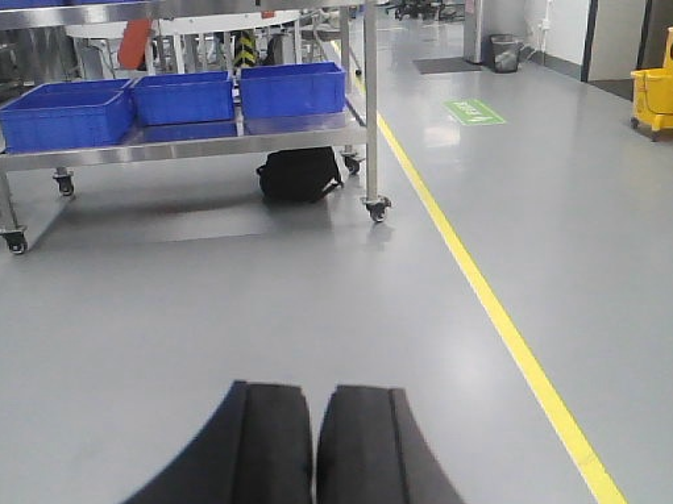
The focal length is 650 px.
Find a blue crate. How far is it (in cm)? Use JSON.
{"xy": [294, 88], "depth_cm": 265.1}
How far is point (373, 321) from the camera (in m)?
1.904
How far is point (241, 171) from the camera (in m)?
3.251
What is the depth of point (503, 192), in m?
2.808
